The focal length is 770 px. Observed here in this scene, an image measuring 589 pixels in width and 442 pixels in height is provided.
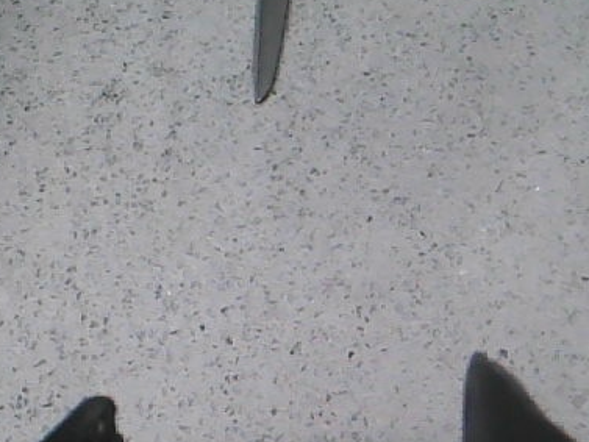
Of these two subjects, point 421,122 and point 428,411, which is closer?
point 428,411

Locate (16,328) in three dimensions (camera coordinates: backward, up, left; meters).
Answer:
(-0.256, -0.036, 0.093)

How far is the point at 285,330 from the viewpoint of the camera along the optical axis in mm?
264

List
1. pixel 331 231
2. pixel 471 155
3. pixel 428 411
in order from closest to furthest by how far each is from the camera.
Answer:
pixel 428 411 < pixel 331 231 < pixel 471 155

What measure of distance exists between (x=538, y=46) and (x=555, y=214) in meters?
0.083

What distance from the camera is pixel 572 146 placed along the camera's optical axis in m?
0.311

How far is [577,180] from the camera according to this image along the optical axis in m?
0.303

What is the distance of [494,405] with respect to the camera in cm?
10.4

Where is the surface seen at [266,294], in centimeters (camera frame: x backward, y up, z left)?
(-27.0, -2.6, 1.0)

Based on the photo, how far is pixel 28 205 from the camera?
0.278m

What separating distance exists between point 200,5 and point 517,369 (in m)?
0.196

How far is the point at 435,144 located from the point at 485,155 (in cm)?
2.0

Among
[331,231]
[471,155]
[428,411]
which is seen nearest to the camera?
[428,411]

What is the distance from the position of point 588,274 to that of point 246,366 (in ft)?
0.426

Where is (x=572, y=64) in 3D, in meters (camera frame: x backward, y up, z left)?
(-0.331, 0.066, -0.118)

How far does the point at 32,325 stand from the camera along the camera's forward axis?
0.257 m

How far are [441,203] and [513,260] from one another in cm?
3.3

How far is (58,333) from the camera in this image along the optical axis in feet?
0.842

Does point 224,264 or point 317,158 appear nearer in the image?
point 224,264

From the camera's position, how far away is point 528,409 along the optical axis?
103 millimetres

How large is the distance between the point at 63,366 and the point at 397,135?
15.3cm

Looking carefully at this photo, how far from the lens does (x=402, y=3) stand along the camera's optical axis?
0.340 meters

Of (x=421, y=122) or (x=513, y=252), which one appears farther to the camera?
(x=421, y=122)
